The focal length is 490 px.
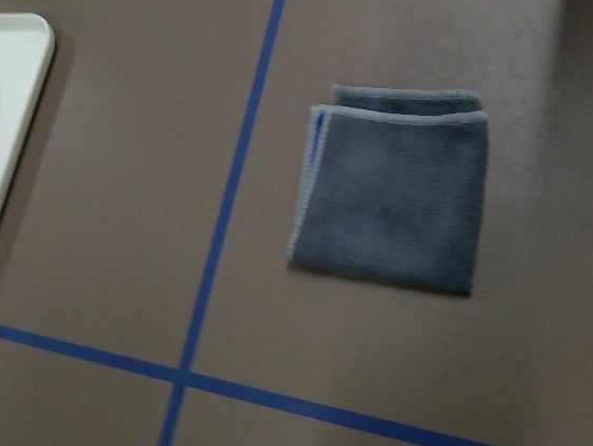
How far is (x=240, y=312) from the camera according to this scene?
0.345 m

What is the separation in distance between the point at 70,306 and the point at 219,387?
0.451 ft

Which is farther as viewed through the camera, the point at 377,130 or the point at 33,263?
the point at 33,263

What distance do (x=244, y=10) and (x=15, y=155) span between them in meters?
0.232

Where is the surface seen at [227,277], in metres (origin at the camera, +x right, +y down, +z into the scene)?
(-0.049, 0.039, 0.353)

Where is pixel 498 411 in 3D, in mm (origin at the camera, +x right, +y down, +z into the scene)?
(121, 113, 289)

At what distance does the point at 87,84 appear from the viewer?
431 millimetres

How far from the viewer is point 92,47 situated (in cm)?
43.9

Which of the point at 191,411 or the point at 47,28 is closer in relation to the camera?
the point at 191,411

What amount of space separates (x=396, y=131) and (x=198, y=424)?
24.3 centimetres

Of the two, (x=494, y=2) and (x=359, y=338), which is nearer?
(x=359, y=338)

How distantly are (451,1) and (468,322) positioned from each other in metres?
0.232

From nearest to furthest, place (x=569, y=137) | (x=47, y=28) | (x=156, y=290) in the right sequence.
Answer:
1. (x=569, y=137)
2. (x=156, y=290)
3. (x=47, y=28)

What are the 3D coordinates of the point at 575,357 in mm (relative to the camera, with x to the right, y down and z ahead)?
(166, 80, 285)

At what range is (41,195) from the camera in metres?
0.414

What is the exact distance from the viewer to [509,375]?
0.959 ft

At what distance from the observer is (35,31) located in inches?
18.15

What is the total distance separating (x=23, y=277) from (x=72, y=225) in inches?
2.24

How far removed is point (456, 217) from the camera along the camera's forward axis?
0.318 m

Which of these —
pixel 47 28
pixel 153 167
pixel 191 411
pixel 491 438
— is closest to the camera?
pixel 491 438

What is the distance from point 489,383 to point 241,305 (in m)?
0.170

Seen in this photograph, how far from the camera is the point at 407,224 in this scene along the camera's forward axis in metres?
0.320

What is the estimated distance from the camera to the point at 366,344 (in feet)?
1.043
